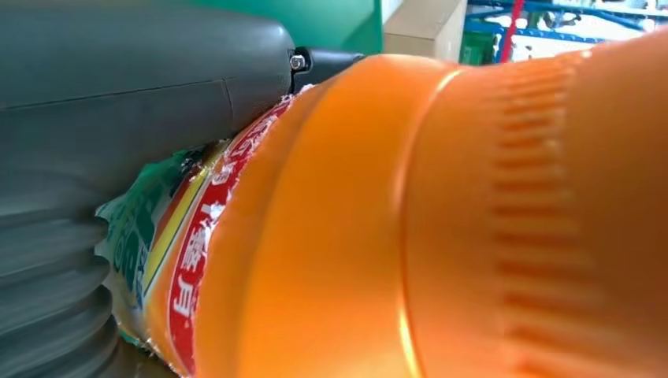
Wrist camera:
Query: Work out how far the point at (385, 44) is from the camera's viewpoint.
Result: 679 mm
